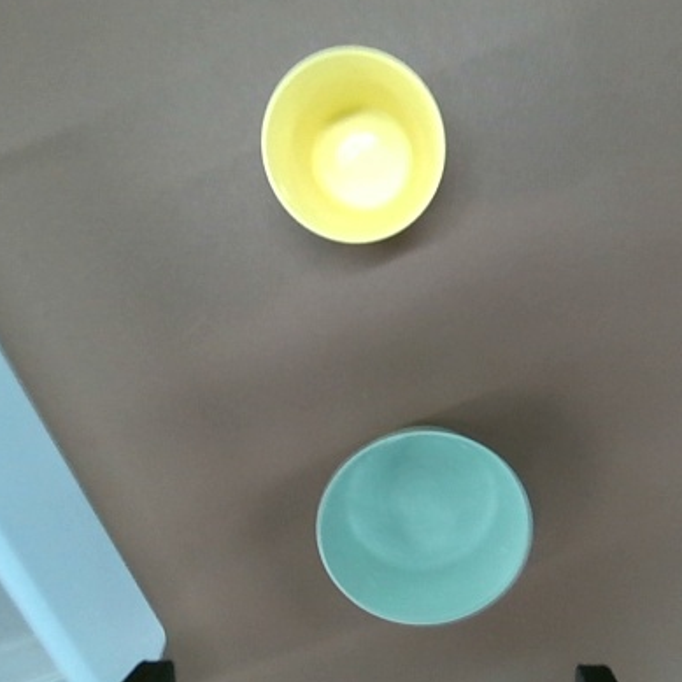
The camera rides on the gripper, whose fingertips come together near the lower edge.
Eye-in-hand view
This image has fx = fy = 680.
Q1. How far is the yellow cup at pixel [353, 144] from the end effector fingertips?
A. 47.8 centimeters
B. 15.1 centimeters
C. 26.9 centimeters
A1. C.

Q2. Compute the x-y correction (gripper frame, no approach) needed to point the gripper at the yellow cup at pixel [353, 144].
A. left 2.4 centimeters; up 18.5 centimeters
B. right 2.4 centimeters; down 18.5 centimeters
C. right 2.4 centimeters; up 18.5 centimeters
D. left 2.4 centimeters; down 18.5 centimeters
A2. A.

